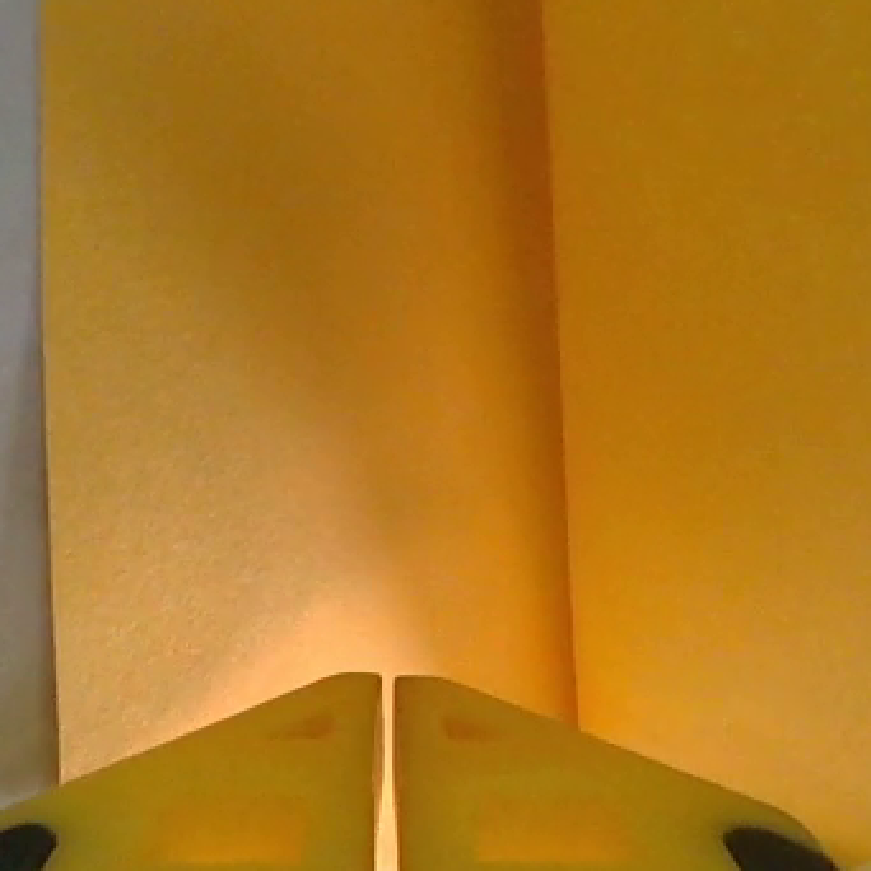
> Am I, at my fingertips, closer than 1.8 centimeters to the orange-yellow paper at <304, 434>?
No
